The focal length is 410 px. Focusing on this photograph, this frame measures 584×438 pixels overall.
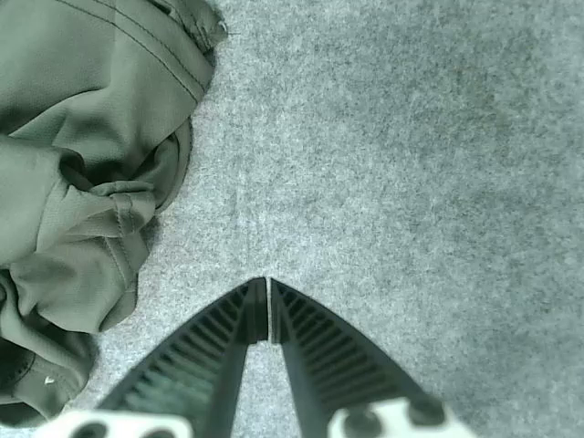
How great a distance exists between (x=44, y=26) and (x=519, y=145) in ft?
0.734

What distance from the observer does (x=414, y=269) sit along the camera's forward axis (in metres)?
0.229

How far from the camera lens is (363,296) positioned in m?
0.235

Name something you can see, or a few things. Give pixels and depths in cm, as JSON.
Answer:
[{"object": "crumpled olive shirt", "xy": [82, 165], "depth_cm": 17.7}]

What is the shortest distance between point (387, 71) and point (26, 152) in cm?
15.5

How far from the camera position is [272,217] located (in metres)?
0.216

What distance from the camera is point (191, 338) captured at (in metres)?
0.102

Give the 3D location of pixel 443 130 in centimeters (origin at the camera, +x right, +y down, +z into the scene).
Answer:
(7.6, -4.1, 20.0)

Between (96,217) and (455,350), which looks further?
(455,350)

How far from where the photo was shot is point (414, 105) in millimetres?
196

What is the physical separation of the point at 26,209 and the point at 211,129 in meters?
0.085

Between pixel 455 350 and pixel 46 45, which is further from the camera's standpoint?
pixel 455 350

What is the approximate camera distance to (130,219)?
18.1cm

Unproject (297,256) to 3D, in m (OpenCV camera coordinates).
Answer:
(0.007, 0.022, 0.224)

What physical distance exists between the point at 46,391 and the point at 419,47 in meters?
0.243

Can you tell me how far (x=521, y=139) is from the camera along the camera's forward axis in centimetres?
20.1

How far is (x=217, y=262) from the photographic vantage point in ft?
0.733
